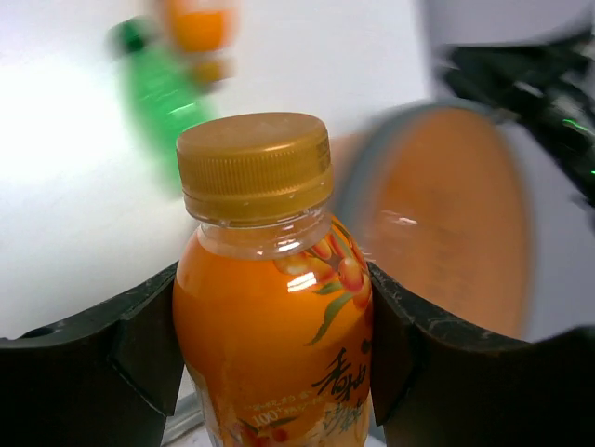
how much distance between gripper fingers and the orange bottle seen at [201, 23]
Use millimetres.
292
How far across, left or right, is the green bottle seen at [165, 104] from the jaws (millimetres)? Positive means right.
-114
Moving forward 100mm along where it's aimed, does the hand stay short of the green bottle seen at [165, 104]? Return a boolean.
true
